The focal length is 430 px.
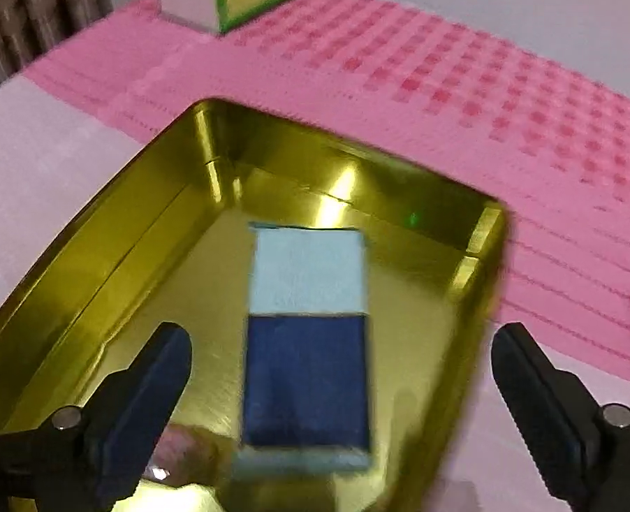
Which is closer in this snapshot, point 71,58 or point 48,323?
point 48,323

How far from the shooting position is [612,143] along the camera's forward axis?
0.282m

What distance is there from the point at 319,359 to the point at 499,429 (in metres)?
0.090

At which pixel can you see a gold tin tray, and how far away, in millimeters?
(77, 295), 191 millimeters

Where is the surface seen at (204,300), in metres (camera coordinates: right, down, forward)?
(-0.055, 0.023, 0.210)

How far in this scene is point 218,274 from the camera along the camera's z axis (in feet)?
0.716

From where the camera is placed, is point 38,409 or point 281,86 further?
point 281,86

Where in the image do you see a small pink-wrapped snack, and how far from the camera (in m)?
[189,448], 0.143 m

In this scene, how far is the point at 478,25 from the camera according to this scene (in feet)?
1.211

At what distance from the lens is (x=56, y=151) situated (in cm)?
26.9

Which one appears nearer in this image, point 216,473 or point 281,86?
point 216,473

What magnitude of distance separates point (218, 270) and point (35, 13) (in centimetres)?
75.8

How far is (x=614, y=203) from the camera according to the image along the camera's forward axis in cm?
24.7

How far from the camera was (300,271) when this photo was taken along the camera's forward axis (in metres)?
0.199

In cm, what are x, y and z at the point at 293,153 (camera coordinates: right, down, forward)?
(-1.2, -5.4, 22.5)

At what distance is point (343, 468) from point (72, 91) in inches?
13.70

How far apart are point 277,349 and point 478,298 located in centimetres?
9.1

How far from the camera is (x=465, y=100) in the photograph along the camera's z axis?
0.991 feet

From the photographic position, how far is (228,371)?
0.627ft
